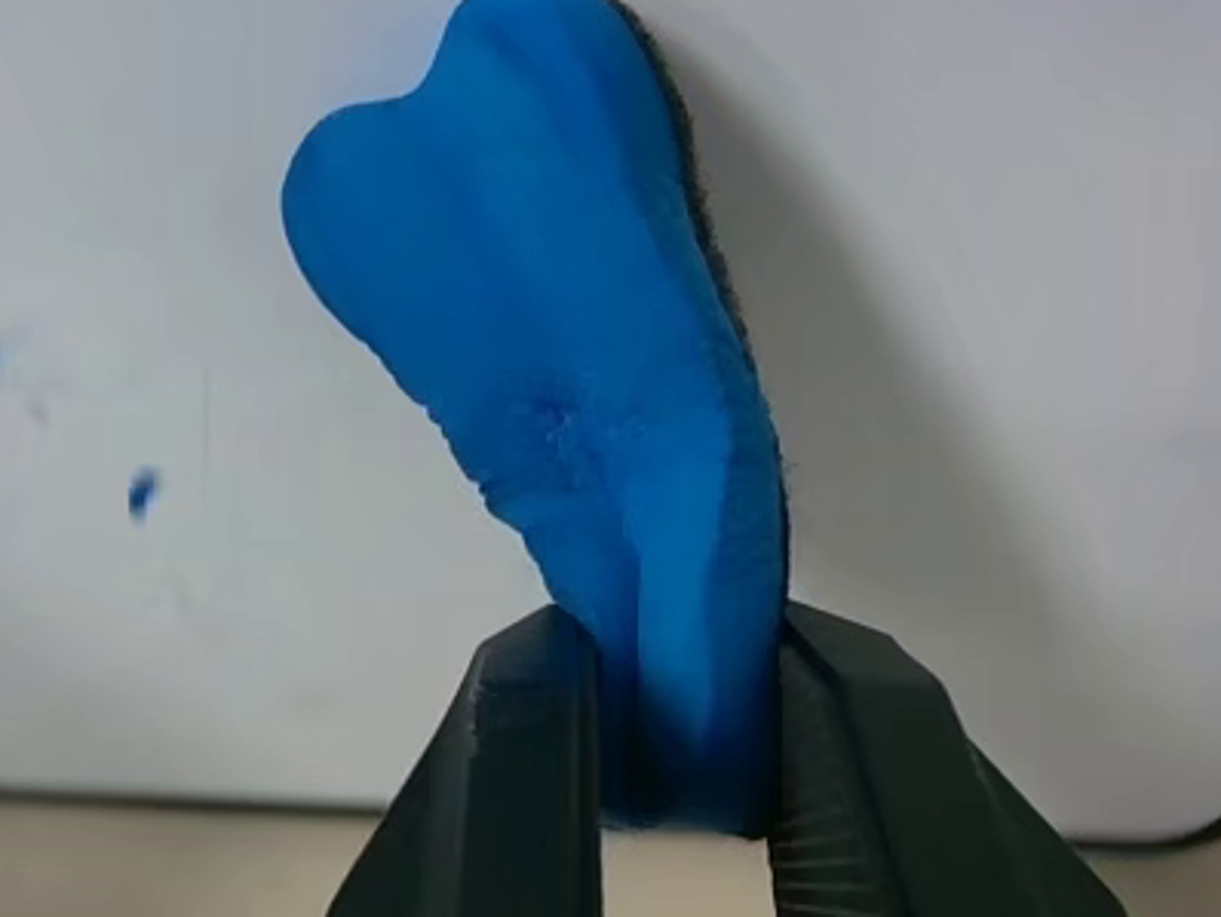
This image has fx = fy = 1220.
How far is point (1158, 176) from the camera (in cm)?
9.9
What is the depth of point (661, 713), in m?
0.09
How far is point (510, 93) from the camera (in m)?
0.09
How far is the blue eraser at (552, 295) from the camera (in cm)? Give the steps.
Real size ≈ 5.5 cm
Edge pixels: (427, 71), (775, 691)
Size in pixels = √((775 - 427)² + (691 - 71)²) = 711 px
Distance = focal length × real size / size in pixels = 1220 × 5.5 / 711 = 9.4 cm
